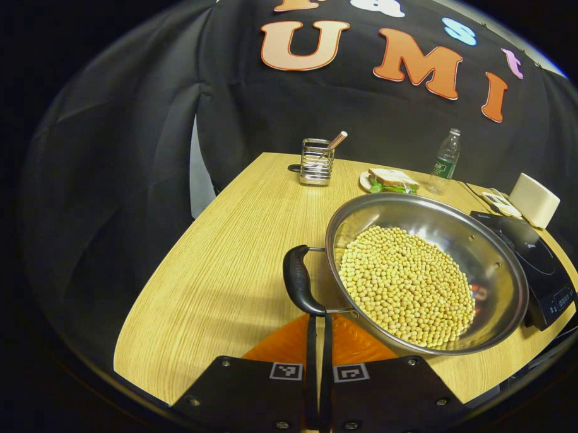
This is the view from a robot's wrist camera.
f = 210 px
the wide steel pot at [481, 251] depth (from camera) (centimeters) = 20.4
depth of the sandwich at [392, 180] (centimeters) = 43.2
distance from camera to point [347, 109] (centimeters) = 62.9
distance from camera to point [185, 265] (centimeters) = 23.4
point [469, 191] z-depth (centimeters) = 52.4
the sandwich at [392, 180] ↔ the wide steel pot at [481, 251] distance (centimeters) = 28.6
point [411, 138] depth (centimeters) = 62.6
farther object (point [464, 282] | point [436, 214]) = point [436, 214]
